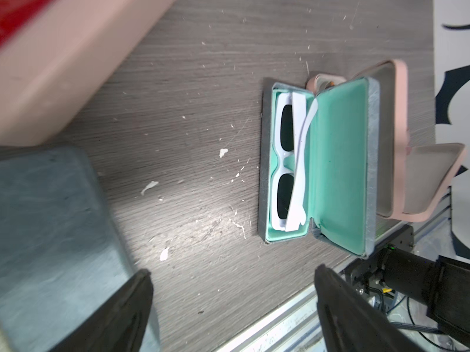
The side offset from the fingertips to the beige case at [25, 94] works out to 0.077m left.
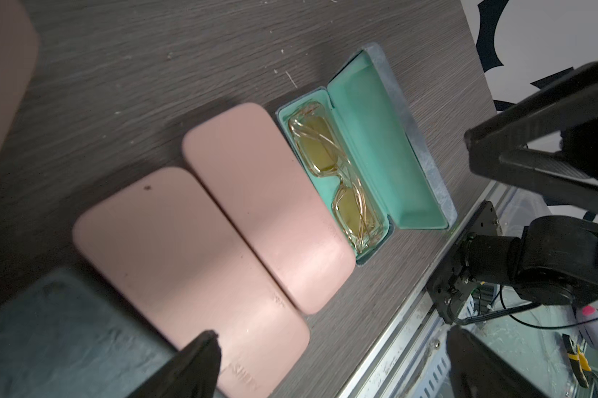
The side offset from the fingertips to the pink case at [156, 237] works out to 0.104m left.
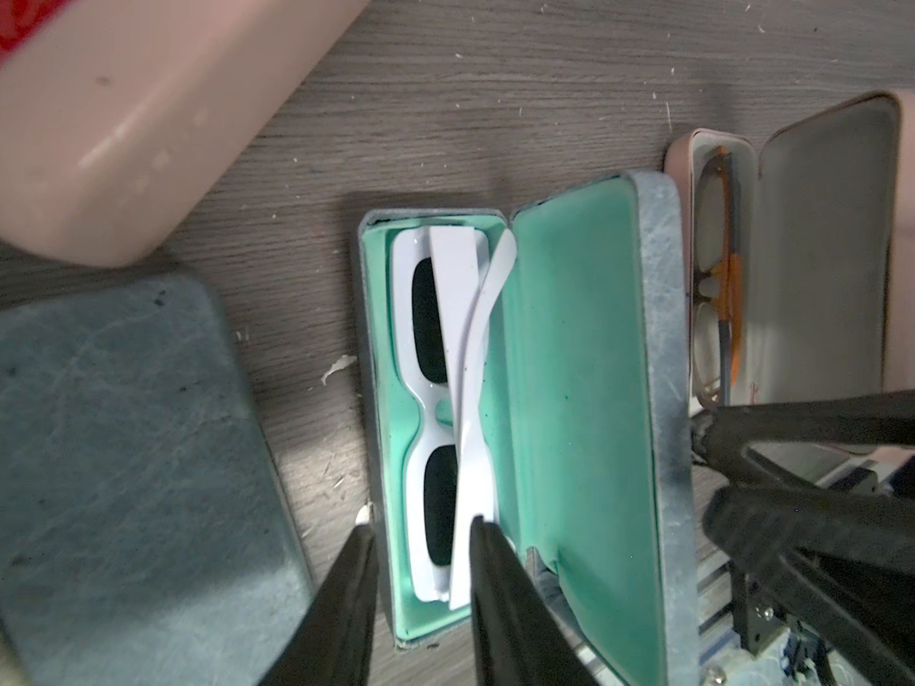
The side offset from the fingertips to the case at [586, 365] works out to 0.053m right.
